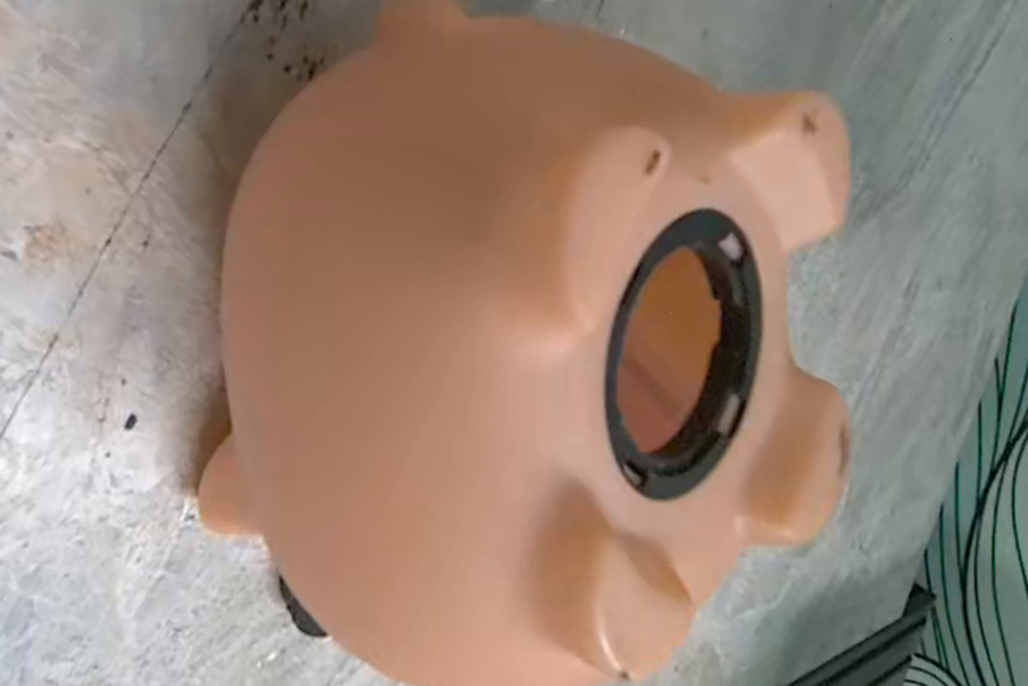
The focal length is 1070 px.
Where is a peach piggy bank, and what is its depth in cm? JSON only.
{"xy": [533, 419], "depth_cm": 15.4}
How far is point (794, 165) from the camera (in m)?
0.177
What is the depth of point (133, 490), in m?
0.220
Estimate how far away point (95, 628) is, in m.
0.223
